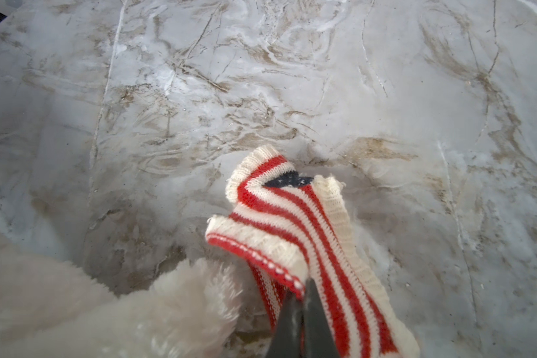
Gripper aimed at the knit, within 0.8 in? Yes or no?

yes

2.6 in forward along the gripper axis — would that still leave it short of the knit? Yes or no?

no

